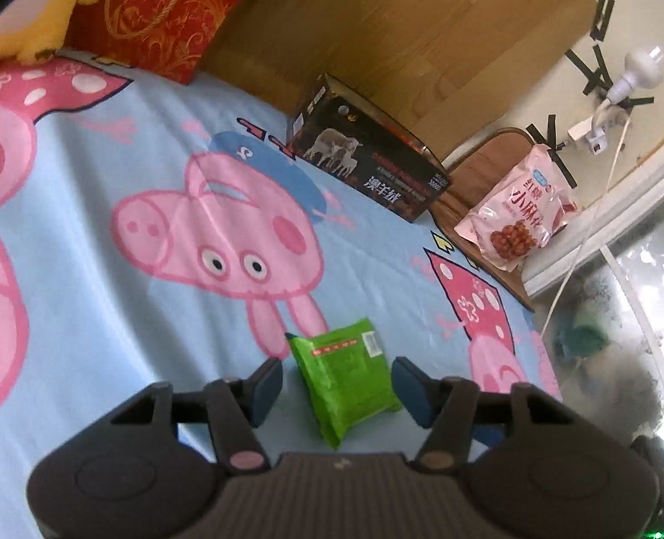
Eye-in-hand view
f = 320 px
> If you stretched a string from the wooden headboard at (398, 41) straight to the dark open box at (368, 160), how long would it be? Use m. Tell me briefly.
About 0.204 m.
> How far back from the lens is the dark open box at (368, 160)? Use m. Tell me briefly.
It's 0.353 m away.
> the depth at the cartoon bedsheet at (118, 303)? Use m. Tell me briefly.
Roughly 0.131 m.
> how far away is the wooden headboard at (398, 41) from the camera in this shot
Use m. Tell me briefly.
I'd say 0.362 m.
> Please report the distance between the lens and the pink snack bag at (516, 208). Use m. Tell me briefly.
Around 0.484 m.
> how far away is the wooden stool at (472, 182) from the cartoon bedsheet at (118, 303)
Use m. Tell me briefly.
Just about 0.578 m.
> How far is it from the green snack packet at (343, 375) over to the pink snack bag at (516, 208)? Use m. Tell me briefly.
Best guess: 0.475 m.
